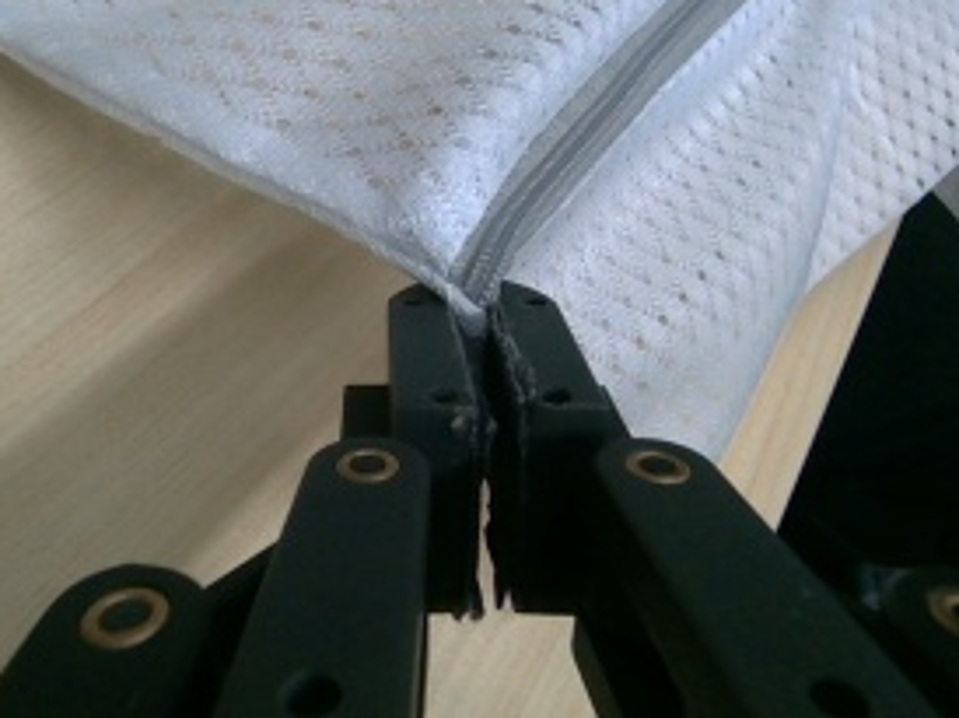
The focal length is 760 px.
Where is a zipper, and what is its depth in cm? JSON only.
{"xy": [596, 113], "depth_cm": 15.6}
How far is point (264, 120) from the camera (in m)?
0.120
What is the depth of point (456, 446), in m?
0.078
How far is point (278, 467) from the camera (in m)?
0.139
